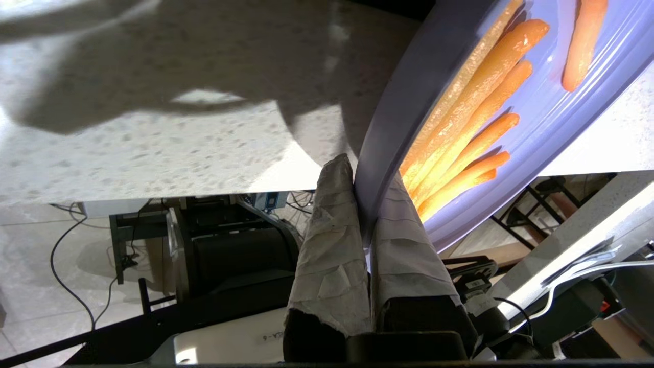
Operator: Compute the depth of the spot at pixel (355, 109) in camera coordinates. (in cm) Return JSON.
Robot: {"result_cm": 15.6}
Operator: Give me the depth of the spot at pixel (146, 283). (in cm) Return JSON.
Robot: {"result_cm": 137.1}
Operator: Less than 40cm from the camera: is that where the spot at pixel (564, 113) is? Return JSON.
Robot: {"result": true}
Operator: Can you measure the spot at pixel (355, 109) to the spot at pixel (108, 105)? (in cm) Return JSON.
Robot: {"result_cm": 9.9}
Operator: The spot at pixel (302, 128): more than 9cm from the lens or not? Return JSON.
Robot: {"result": true}
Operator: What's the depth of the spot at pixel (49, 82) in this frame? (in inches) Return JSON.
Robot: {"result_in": 4.2}
